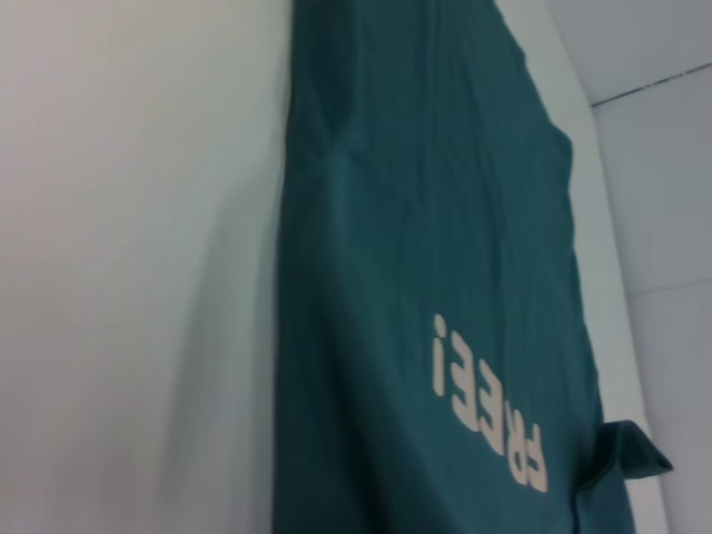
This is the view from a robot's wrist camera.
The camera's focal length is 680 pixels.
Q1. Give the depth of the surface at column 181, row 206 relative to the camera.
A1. The distance between the lens and the surface at column 181, row 206 is 21.8 centimeters.

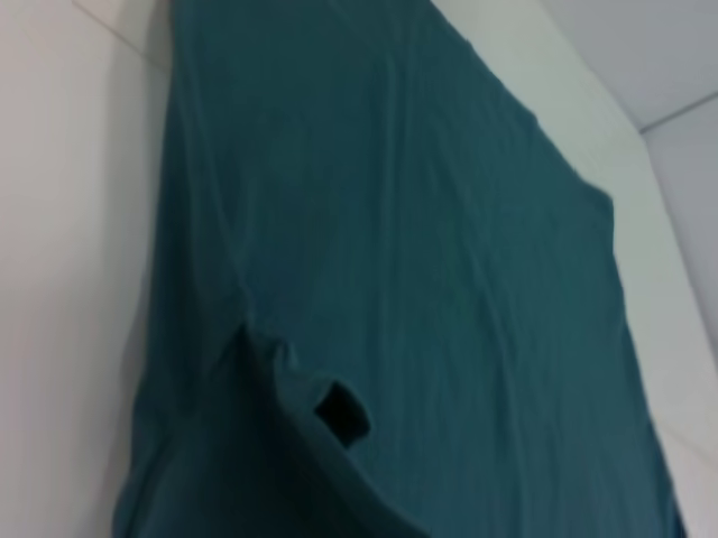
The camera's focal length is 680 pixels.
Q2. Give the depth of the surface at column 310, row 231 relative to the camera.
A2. The distance between the lens and the surface at column 310, row 231 is 33.4 centimeters.

